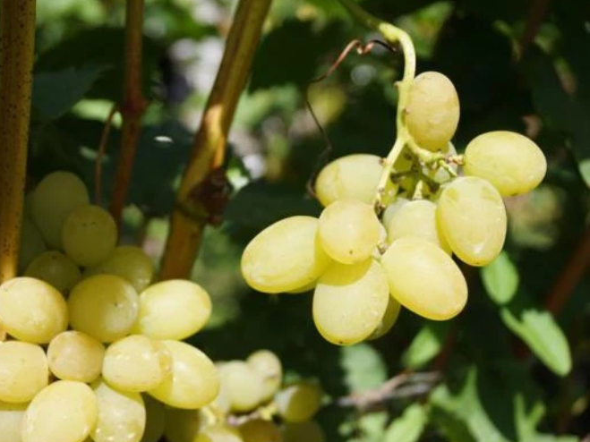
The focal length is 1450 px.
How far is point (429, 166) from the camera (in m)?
0.496
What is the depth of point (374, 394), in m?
0.739
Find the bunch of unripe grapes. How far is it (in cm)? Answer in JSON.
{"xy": [89, 341], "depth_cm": 50.6}
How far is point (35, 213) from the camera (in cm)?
53.6
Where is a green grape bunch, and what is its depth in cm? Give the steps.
Position in the image: (399, 222)
Opposite edges: (265, 292), (515, 133)
Size in the image = sqrt((515 - 265)^2 + (292 - 133)^2) = 296 px
Actual size ≈ 9.9 cm
Distance from the camera = focal length * actual size / size in the image = 1450 * 9.9 / 296 = 48.5 cm
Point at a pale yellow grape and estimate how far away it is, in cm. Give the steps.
Position in the image: (285, 256)
Opposite edges: (245, 280), (318, 232)
Size in the image = sqrt((318 - 245)^2 + (280 - 232)^2) = 87 px
Actual size ≈ 2.9 cm
Distance from the camera = focal length * actual size / size in the image = 1450 * 2.9 / 87 = 48.3 cm
